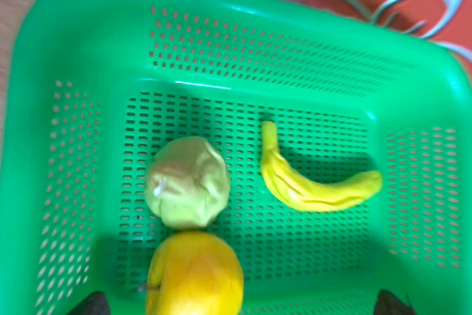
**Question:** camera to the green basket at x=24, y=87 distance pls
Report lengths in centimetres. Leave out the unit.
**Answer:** 14.1

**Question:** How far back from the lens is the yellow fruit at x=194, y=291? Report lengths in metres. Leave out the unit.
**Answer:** 0.180

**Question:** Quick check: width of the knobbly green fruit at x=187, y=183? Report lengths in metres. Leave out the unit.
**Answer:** 0.065

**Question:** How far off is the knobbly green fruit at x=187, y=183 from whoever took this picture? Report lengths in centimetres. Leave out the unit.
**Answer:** 19.0

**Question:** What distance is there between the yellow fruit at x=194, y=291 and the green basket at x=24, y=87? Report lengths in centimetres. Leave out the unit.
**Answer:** 15.0

